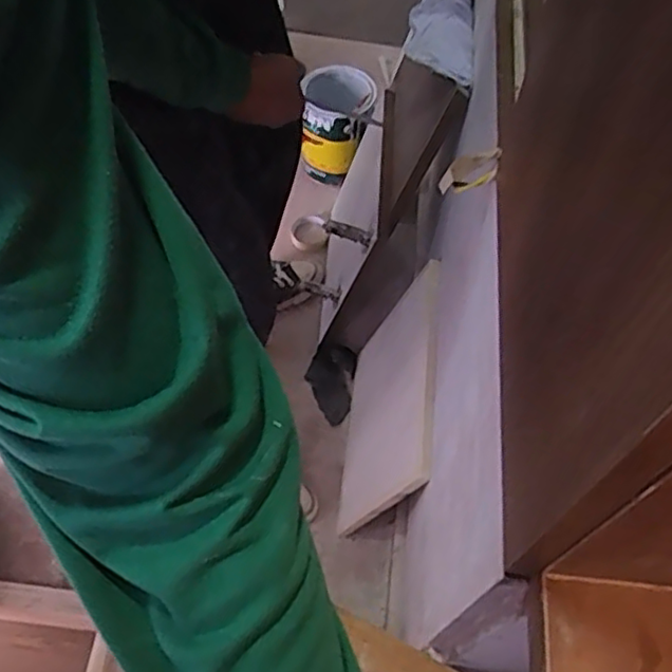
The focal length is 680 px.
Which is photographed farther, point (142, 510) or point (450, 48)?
point (450, 48)

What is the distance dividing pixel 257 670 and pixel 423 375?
2.414ft

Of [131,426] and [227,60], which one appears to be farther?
[227,60]

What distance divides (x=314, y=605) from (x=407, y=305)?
0.849 metres

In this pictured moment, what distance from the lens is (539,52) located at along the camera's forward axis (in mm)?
907

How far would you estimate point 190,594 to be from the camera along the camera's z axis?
26.7 centimetres

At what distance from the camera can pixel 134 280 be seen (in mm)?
238

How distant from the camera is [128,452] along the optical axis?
236 mm

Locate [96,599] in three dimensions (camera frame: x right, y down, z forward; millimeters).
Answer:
(-98, 108, 279)

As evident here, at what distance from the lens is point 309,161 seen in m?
1.599

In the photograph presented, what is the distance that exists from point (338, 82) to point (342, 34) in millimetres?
521

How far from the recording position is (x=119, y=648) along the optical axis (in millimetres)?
277

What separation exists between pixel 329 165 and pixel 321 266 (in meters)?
0.259

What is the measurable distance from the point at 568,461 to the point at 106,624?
0.705ft

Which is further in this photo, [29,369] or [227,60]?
[227,60]

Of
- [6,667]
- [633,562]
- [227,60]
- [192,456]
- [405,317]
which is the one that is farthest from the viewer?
[6,667]

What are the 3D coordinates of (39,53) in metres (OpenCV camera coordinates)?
(-0.080, -0.076, 0.183)

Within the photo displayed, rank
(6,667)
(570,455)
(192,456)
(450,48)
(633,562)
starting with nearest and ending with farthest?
(192,456) < (570,455) < (633,562) < (450,48) < (6,667)

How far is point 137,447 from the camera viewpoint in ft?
0.765

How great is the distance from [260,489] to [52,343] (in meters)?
0.100

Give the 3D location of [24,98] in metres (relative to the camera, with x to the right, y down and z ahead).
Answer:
(-0.084, -0.064, 0.183)

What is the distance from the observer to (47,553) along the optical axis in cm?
115.5

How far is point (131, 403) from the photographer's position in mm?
235
